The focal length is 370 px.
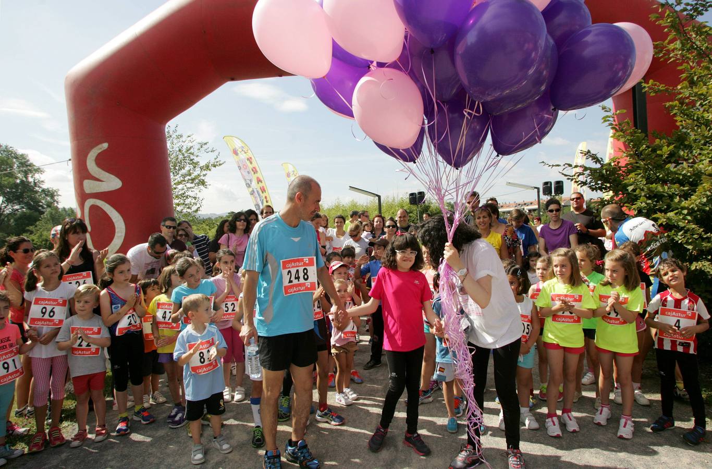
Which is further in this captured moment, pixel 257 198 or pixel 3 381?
pixel 257 198

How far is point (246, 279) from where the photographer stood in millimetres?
2695

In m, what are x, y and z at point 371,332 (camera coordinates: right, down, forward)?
(0.21, 1.31, 4.99)

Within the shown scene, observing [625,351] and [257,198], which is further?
[257,198]

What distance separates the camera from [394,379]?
9.39 feet

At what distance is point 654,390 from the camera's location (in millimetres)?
3664

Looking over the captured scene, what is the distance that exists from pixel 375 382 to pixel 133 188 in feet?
16.2

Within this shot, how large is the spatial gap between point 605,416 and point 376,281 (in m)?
2.23

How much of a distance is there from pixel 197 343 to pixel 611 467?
3.15 metres

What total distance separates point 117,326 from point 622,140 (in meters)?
5.72

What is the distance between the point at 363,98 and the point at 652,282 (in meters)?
3.75

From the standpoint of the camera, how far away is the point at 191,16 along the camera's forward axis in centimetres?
581

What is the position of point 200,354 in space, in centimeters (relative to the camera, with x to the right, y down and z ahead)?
(-124, 95, 297)

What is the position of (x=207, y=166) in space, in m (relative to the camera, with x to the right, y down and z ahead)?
(-6.38, -2.92, 15.99)

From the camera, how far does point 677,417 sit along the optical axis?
3.19 metres

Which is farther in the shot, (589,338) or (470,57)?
(589,338)

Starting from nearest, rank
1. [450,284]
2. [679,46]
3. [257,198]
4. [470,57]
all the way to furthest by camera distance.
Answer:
[470,57] → [450,284] → [679,46] → [257,198]

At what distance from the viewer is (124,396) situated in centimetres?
350

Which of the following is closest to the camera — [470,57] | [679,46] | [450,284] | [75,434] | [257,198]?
[470,57]

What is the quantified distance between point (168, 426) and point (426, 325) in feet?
8.58

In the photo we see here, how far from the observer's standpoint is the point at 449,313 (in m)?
2.69

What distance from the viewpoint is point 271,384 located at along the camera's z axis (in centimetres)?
271

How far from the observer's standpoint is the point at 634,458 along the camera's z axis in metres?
2.67
